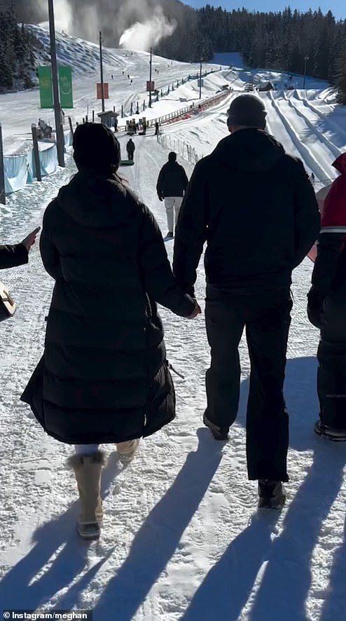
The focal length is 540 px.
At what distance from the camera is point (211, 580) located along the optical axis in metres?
2.25

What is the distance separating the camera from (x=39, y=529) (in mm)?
2561

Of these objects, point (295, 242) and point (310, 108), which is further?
point (310, 108)

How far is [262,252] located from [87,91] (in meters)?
83.6

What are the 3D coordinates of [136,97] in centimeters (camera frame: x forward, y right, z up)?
(7488, -496, 2925)

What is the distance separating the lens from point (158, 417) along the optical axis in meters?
2.49

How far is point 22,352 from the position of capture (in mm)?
4652

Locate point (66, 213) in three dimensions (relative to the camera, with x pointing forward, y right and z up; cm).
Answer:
(220, -43, 39)

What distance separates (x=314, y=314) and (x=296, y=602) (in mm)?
1470

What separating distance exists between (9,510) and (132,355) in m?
1.08

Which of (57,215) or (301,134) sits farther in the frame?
(301,134)

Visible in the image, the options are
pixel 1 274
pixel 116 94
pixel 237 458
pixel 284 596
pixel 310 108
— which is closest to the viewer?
pixel 284 596

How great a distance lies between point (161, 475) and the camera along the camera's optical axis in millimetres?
2963

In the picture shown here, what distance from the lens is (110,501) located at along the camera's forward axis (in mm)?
2754

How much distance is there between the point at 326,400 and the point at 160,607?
5.09 ft

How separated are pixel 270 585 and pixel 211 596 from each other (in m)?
0.25

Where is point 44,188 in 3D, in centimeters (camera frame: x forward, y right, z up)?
(1500, -354, 335)

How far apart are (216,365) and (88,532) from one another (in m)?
1.00

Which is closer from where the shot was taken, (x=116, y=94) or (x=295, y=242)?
(x=295, y=242)

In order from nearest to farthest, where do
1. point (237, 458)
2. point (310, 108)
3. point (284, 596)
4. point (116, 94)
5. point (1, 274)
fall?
point (284, 596)
point (237, 458)
point (1, 274)
point (310, 108)
point (116, 94)

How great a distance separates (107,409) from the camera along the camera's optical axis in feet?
7.65

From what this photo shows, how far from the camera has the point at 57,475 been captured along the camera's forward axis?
117 inches

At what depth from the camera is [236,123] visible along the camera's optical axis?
8.20 feet
